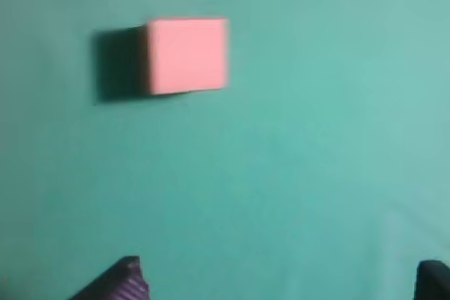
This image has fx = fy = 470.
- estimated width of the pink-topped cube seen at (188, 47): 3.4 centimetres
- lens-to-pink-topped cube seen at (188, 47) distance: 20.4 centimetres
